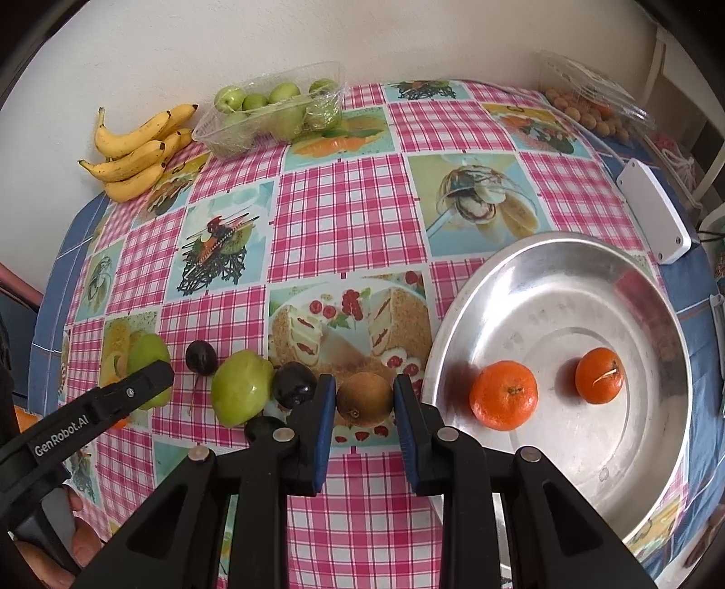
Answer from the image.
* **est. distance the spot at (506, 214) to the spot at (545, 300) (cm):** 7.8
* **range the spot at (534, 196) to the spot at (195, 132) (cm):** 36.6
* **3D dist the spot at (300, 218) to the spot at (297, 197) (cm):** 2.7
